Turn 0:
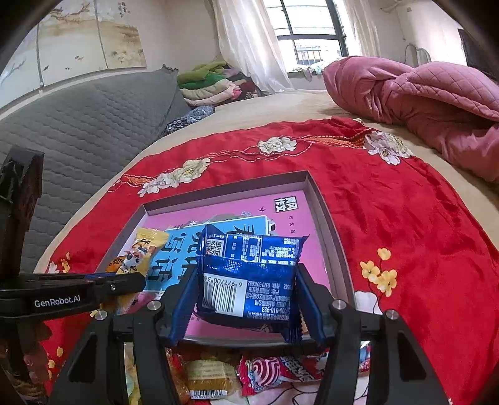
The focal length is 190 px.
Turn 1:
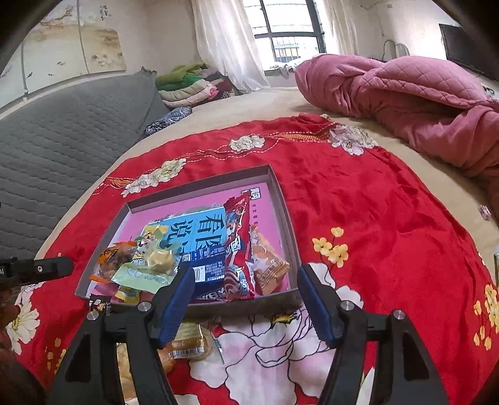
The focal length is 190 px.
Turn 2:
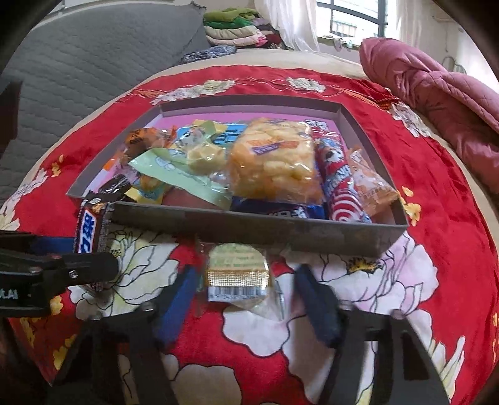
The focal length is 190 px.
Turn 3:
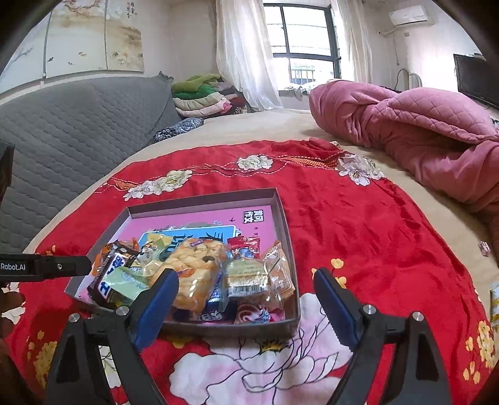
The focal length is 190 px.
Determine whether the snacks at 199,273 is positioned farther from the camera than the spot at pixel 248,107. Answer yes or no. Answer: No
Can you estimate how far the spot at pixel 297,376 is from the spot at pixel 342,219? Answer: 22.1 cm
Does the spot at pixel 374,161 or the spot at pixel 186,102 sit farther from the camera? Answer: The spot at pixel 186,102
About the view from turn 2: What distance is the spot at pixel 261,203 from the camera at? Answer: 12.4 cm
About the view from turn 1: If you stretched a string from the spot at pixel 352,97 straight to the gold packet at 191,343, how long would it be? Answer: 75.7 cm
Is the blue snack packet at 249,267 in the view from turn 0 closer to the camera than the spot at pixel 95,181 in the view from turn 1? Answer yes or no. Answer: Yes
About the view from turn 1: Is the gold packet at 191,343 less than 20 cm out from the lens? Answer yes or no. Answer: Yes
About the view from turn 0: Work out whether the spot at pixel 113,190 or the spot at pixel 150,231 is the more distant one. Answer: The spot at pixel 113,190
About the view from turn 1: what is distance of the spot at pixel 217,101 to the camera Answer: 146.9 cm
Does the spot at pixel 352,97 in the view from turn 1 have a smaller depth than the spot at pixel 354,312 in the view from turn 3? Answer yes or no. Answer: No
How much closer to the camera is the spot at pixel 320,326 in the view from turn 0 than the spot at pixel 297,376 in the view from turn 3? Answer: 4.5 cm
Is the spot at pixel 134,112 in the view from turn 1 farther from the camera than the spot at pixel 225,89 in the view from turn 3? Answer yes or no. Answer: No
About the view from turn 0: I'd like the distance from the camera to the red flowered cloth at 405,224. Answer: 17.4 cm
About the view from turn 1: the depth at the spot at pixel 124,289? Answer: 18.8 cm
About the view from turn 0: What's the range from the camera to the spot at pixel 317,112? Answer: 67.4 cm
